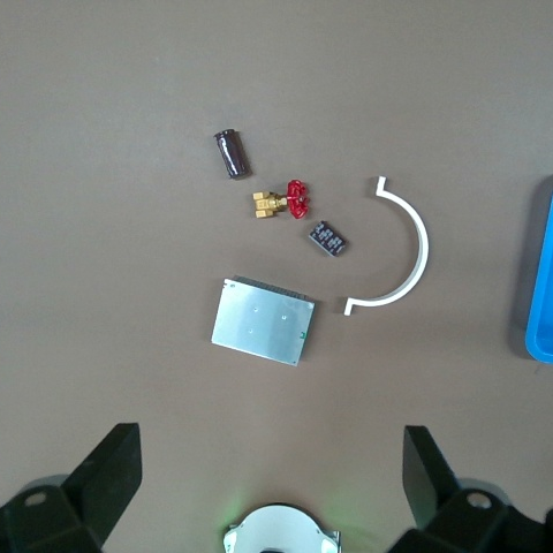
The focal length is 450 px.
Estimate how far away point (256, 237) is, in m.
0.648
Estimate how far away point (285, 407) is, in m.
0.698
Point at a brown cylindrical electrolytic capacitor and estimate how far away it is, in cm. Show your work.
Position in the image: (228, 138)
Endpoints: (224, 130), (241, 176)
Size in the image = √((241 - 224)² + (176 - 130)²) = 49 px
Actual size ≈ 6.5 cm
Depth = focal length · actual size / size in the image = 450 · 6.5 / 49 = 59.7 cm
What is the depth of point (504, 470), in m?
0.692
